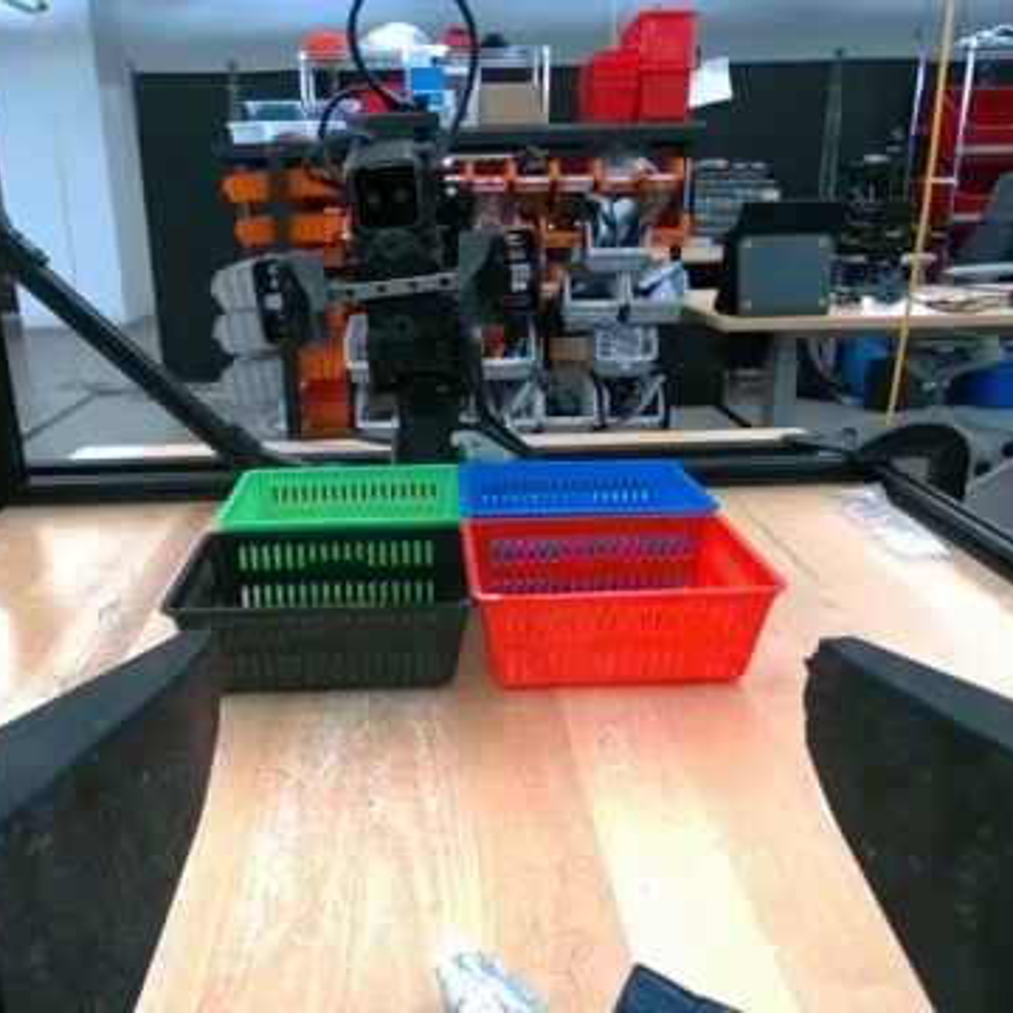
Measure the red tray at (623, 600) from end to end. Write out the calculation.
Physical span ≈ 14.0 cm
Edges: (481, 604), (776, 597)
Span in pixels = √((776 - 481)² + (604 - 597)²) = 295 px
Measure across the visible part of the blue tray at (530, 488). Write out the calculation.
Physical span ≈ 15.4 cm
Edges: (462, 489), (704, 489)
Span in pixels = 704 - 462 = 242 px
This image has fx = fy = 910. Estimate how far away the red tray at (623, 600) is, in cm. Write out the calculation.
Depth = focal length · physical span / span in pixels = 910 · 14.0 / 295 = 43.2 cm
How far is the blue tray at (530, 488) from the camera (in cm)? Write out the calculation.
Depth = focal length · physical span / span in pixels = 910 · 15.4 / 242 = 57.9 cm
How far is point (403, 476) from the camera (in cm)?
60.9
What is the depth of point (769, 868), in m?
0.34
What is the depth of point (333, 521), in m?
0.53
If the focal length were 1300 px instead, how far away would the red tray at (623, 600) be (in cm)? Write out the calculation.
Depth = focal length · physical span / span in pixels = 1300 · 14.0 / 295 = 61.7 cm
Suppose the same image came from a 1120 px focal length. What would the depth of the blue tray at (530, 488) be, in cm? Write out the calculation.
Depth = focal length · physical span / span in pixels = 1120 · 15.4 / 242 = 71.3 cm
